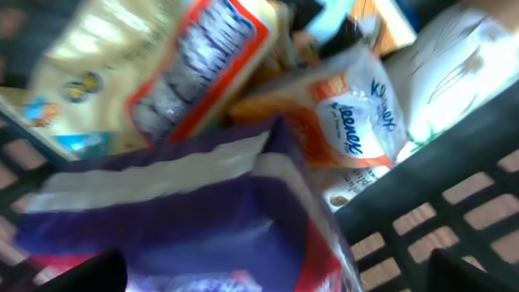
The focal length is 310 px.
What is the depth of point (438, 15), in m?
0.148
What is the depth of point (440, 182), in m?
0.201
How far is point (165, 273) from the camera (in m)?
0.101
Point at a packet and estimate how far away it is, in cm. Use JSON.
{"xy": [336, 100], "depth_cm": 12.7}
